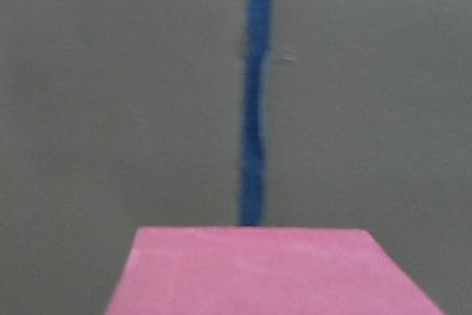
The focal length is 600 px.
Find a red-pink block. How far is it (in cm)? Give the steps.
Location: (228, 307)
Opposite edges: (109, 307), (436, 307)
Apparent size = 436 - 109 = 327 px
Actual size ≈ 5.5 cm
Depth = focal length · actual size / apparent size = 600 · 5.5 / 327 = 10.1 cm
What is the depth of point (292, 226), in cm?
23.9
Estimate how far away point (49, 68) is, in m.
0.250
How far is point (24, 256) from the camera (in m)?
0.249
